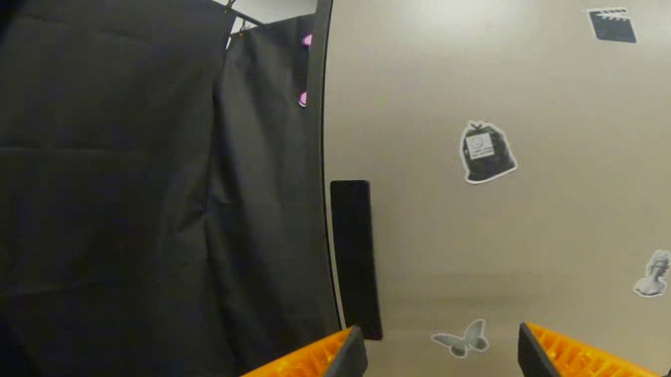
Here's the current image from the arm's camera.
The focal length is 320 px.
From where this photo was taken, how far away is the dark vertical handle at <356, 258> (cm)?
About 24.9 cm.
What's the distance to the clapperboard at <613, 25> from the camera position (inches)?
About 5.8 in.
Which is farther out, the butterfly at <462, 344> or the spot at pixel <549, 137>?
The butterfly at <462, 344>.
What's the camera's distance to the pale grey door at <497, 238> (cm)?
About 20.3 cm.
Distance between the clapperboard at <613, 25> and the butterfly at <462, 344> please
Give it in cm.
About 33.4 cm.
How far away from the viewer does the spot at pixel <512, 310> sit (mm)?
About 199 mm.
